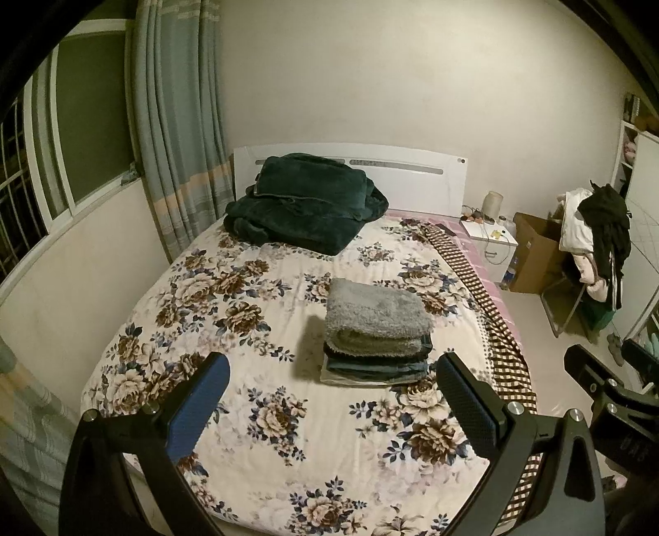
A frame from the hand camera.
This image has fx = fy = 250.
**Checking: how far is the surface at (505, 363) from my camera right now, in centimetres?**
Around 73.4 centimetres.

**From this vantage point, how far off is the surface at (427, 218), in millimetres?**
Around 1716 millimetres.

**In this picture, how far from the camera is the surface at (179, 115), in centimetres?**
Around 115.1 centimetres.

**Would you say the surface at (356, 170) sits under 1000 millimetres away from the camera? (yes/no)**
No.

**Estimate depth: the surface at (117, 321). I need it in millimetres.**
Around 1058 millimetres.

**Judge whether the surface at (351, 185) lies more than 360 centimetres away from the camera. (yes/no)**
No.

